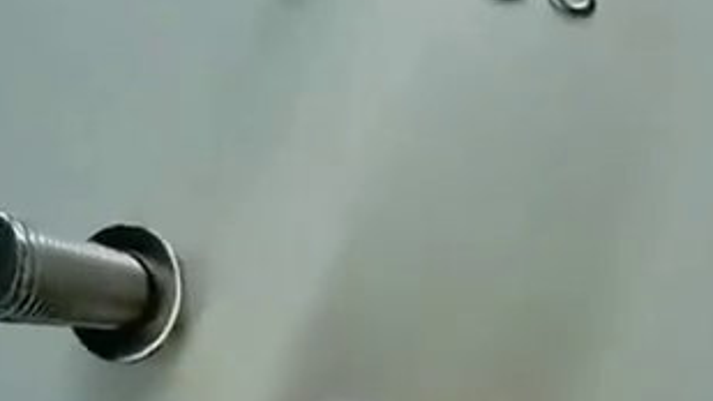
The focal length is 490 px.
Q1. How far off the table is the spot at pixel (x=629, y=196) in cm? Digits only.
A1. 0.0

